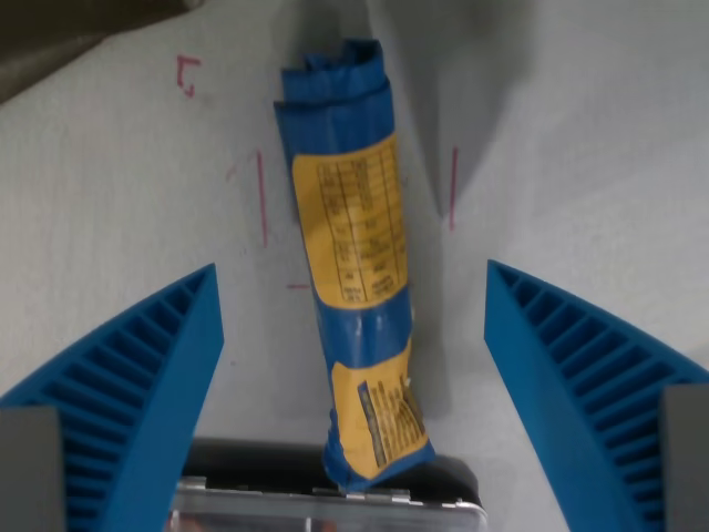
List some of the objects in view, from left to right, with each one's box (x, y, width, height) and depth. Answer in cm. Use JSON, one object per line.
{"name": "dark brown object", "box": [0, 0, 188, 103], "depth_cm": 19.6}
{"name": "dark brown object", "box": [183, 439, 298, 66], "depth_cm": 27.2}
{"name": "blue yellow snack wrapper", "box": [275, 40, 159, 451], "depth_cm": 18.1}

